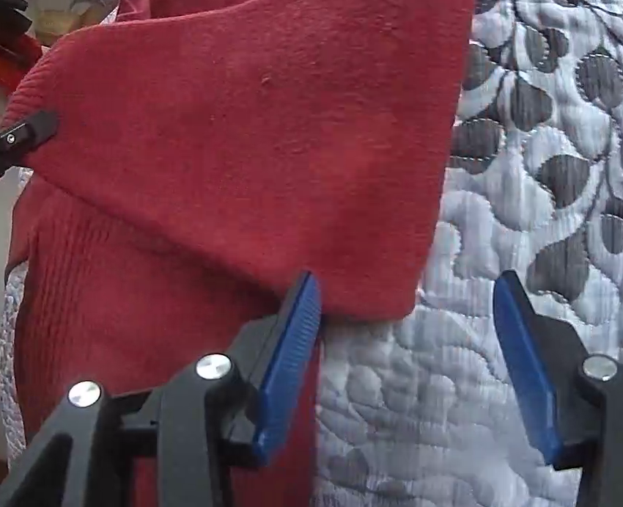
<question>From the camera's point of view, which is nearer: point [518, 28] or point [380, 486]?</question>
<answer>point [518, 28]</answer>
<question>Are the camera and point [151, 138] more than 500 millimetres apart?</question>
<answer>nope</answer>
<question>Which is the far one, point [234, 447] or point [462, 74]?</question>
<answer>point [462, 74]</answer>
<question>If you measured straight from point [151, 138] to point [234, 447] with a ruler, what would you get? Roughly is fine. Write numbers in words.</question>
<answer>two hundred eleven millimetres</answer>
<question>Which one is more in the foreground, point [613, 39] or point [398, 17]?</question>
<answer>point [613, 39]</answer>
